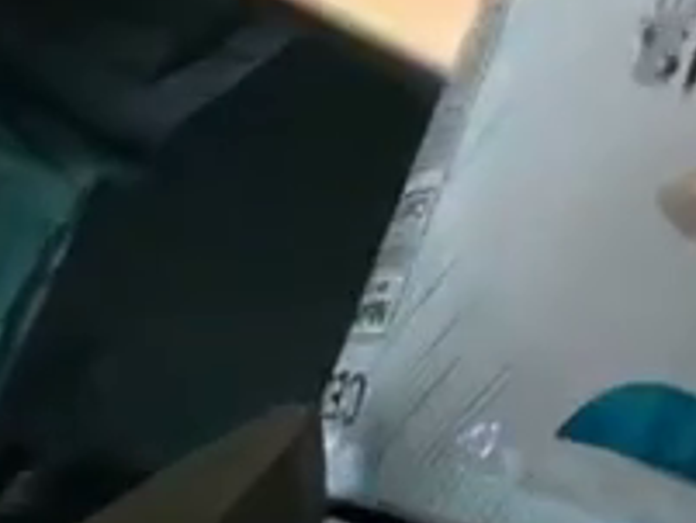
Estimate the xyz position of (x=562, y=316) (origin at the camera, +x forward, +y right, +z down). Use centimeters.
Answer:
(11.4, 2.2, 0.6)

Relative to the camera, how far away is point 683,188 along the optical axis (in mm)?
115

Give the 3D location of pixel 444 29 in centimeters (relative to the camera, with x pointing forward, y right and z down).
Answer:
(35.6, 3.2, -7.3)

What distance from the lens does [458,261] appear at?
0.391 feet

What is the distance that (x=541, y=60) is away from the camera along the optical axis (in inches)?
4.83

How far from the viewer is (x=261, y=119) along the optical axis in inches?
16.88

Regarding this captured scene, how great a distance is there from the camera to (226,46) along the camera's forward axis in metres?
0.406

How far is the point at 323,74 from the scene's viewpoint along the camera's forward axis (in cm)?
41.7

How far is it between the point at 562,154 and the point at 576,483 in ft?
0.115

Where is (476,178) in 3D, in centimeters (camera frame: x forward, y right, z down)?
(12.2, 1.4, -0.9)

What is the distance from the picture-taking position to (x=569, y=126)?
0.119 m

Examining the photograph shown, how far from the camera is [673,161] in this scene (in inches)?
4.56

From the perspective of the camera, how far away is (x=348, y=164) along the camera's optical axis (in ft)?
1.381
